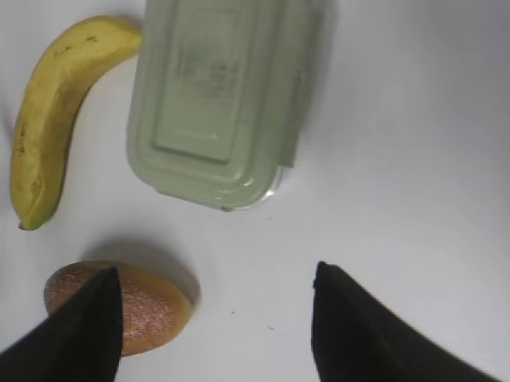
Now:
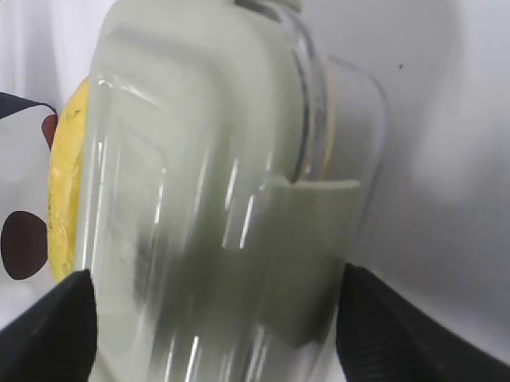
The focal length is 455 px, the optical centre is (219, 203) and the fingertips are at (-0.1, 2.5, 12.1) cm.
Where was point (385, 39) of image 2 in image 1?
out of view
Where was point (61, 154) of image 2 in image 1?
[41, 84]
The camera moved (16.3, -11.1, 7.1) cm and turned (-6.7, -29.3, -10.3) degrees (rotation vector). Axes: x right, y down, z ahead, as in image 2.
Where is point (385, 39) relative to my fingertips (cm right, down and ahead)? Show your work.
Same point in image 1: out of view, so can't triangulate
Depth ~ 12.9 cm
Right of the camera = (x - centre x) * depth / focal length = (385 - 219) * 12.9 / 455 = 4.7 cm
Down from the camera = (y - centre y) * depth / focal length = (39 - 203) * 12.9 / 455 = -4.6 cm
Offset = (right, down, depth) - fingertips = (4.7, -4.6, 12.9) - (-0.1, 2.5, 12.1) = (4.8, -7.1, 0.8) cm
If I closed now, would that point be between the fingertips? no
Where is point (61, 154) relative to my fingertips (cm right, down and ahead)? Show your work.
Same point in image 1: (41, 84)
Lens distortion: small
With the camera's turn undone = (41, 84) rotated by (6.7, 29.3, 10.3) degrees = (308, 23)
Disparity in x = 308 - 61 = 247 px
Pixels from centre = 308 - 219 = 89 px
Depth = (focal length * move right - pixels from centre * move ahead) / disparity = (455 * 16.3 - 89 * 7.1) / 247 = (7416.5 - 631.9) / 247 = 6784.6 / 247 = 27.5 cm
Right of the camera = (x - centre x) * depth / focal length = (61 - 219) * 27.5 / 455 = -9.5 cm
Down from the camera = (y - centre y) * depth / focal length = (154 - 203) * 27.5 / 455 = -3.0 cm
Offset = (right, down, depth) - fingertips = (-9.5, -3.0, 27.5) - (-0.1, 2.5, 12.1) = (-9.4, -5.5, 15.4) cm
If I closed now, would that point be between the fingertips? no
